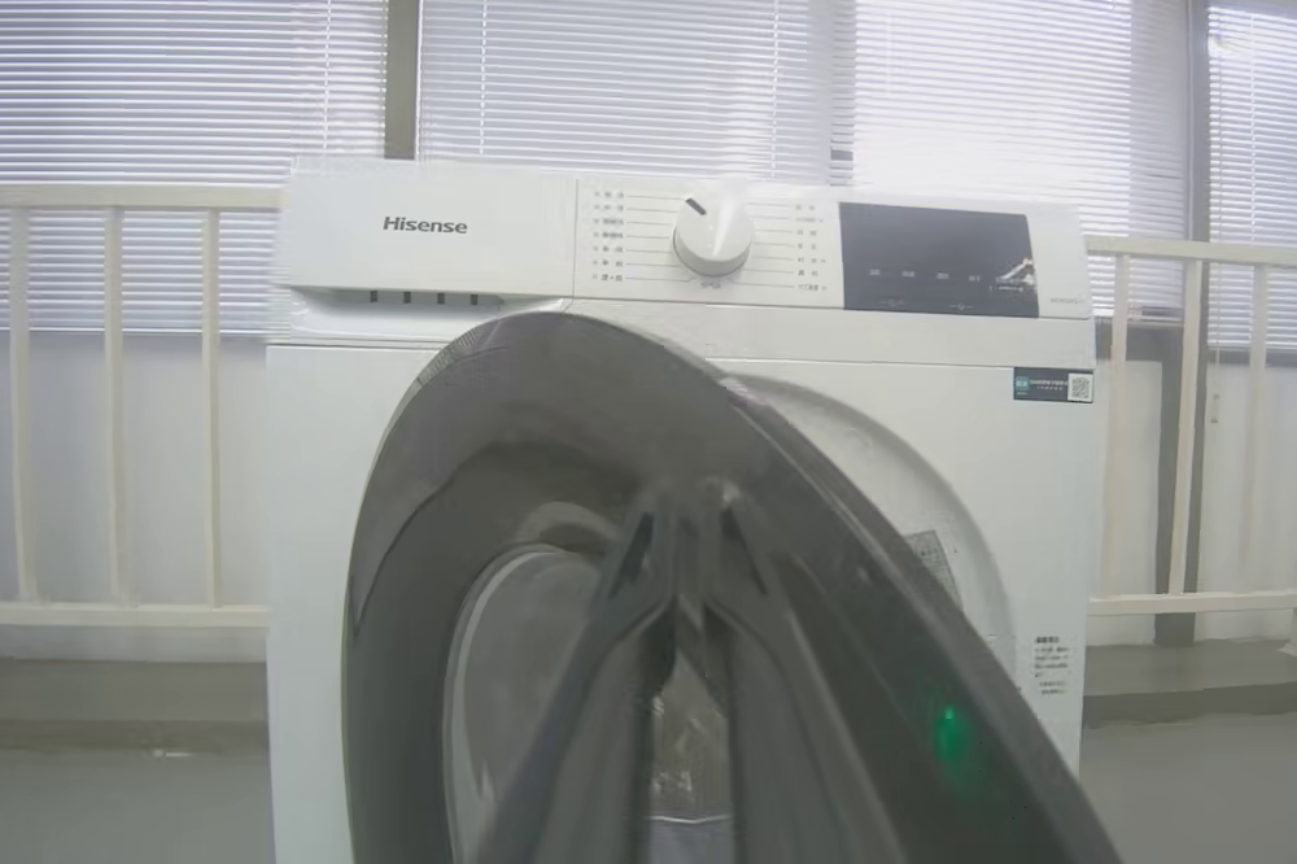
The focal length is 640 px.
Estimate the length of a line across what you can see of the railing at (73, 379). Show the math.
Real size ≈ 85.9 cm
Endpoints: (71, 624), (76, 186)
Apparent size = √((76 − 71)² + (624 − 186)²) = 438 px
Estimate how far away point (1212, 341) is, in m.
1.437
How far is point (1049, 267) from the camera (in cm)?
48.5
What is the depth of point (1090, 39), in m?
1.606
